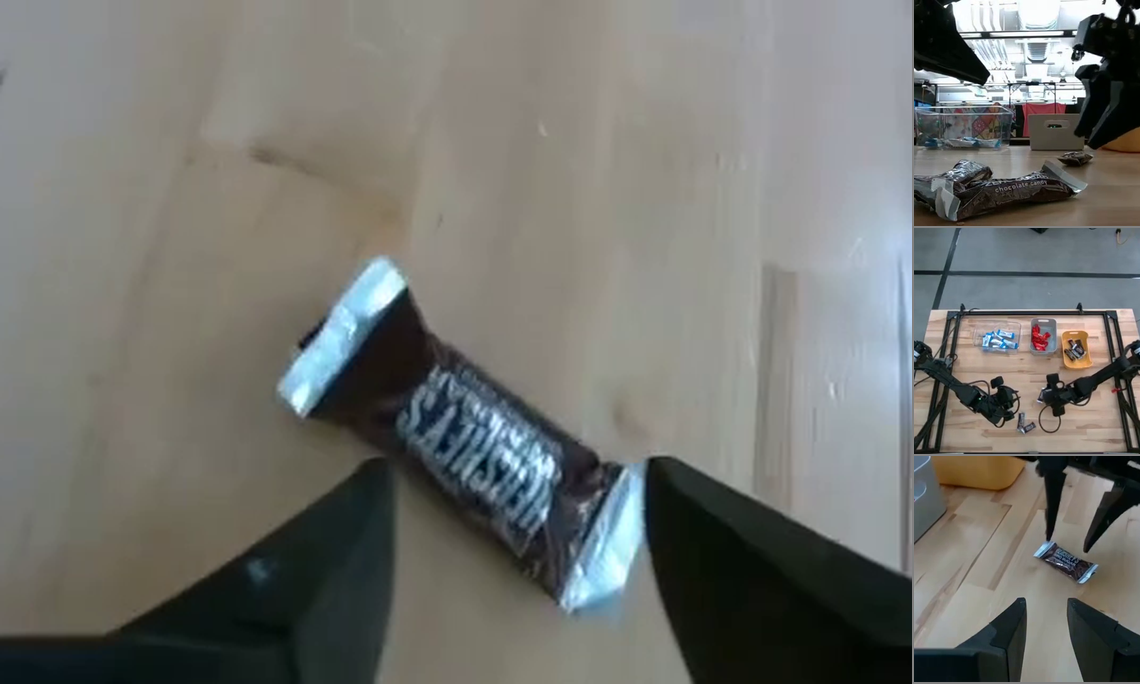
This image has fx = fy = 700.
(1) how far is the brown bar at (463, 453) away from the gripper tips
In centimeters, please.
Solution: 2.1 cm
